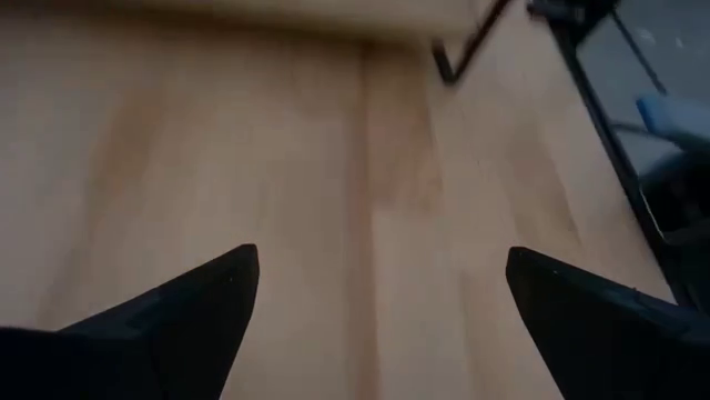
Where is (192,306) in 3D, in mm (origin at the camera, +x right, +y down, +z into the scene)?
(-32, 20, 70)

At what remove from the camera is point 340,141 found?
0.222 m

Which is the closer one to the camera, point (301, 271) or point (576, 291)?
point (576, 291)

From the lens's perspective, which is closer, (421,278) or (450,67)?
(421,278)

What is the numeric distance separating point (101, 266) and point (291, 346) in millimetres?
88

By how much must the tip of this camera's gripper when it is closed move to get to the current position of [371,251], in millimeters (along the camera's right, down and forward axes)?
(-3, 6, 80)

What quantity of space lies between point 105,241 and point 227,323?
10.9 centimetres

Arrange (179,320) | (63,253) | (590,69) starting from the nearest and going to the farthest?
(179,320)
(63,253)
(590,69)

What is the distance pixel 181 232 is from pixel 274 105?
0.322 feet

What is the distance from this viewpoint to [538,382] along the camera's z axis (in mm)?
176

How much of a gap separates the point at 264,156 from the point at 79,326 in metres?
0.151

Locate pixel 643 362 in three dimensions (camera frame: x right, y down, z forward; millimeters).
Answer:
(51, 28, 64)

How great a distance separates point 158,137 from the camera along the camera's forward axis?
19.1 cm

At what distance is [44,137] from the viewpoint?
0.175 m

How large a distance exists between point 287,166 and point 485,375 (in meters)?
0.148

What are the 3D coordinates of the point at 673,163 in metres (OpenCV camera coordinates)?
(0.209, -0.026, 0.235)

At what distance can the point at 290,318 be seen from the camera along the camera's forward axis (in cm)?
16.2

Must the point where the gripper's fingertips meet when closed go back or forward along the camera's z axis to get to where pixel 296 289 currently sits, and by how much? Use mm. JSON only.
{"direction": "forward", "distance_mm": 60}

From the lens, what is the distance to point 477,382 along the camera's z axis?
169 mm

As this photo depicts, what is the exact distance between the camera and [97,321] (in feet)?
0.197

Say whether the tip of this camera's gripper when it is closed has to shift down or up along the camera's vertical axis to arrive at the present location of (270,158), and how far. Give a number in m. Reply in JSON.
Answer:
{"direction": "up", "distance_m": 0.045}

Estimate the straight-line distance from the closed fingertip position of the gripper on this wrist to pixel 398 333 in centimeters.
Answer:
7.5

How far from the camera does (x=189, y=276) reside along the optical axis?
8.1cm

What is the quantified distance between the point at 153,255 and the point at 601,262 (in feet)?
0.841

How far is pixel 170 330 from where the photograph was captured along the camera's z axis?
63mm

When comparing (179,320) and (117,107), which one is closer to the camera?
(179,320)

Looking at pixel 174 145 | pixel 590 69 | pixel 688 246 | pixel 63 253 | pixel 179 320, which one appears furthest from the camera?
pixel 590 69
